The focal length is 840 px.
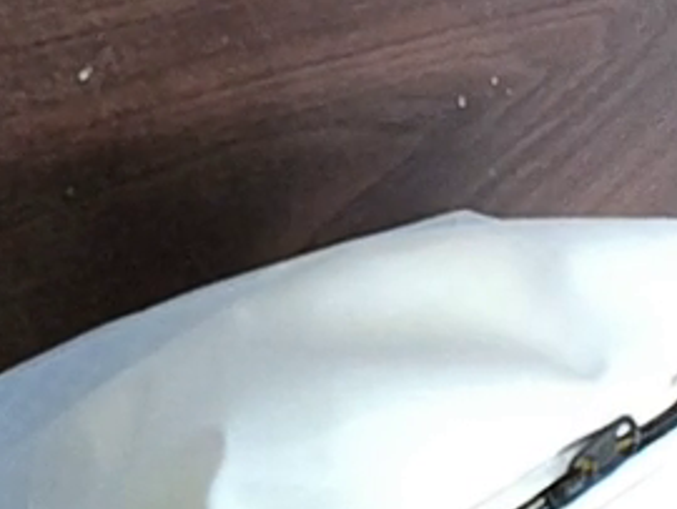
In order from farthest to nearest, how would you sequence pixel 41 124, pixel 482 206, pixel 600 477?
pixel 482 206, pixel 41 124, pixel 600 477

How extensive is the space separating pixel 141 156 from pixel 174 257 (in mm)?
25

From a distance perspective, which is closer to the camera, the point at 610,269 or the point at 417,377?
the point at 417,377

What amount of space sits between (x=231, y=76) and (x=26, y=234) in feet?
0.233

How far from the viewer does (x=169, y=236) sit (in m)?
0.192

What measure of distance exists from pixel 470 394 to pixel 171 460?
0.044 meters

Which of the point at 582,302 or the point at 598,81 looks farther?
the point at 598,81

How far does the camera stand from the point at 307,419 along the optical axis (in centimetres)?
11.3

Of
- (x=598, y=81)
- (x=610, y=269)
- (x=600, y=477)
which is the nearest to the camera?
(x=600, y=477)

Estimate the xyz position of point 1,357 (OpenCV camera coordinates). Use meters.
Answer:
(-0.068, 0.021, 0.161)

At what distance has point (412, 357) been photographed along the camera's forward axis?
4.94 inches

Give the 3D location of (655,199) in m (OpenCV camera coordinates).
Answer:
(0.136, -0.023, 0.345)

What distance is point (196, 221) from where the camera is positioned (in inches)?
7.78

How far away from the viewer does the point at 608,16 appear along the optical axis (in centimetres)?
35.3

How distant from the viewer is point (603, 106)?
33.2cm

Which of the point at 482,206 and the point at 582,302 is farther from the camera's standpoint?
the point at 482,206

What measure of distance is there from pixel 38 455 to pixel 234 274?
0.083 m

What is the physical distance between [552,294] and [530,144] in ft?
0.514

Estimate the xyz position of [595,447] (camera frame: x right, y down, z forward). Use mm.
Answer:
(43, 32, 133)

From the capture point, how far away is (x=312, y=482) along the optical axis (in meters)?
0.108

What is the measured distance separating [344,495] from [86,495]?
39mm

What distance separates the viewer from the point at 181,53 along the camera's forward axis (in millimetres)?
204

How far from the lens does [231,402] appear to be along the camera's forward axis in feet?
0.375
